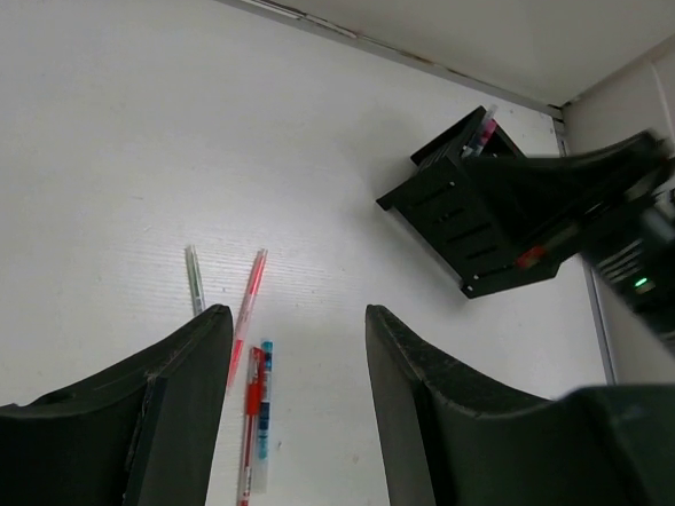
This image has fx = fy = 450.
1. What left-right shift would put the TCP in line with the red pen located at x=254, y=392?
Left by 2.1 inches
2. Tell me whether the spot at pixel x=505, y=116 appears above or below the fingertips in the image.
Above
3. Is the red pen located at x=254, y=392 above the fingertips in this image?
Nope
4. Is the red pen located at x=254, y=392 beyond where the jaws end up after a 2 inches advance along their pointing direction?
Yep
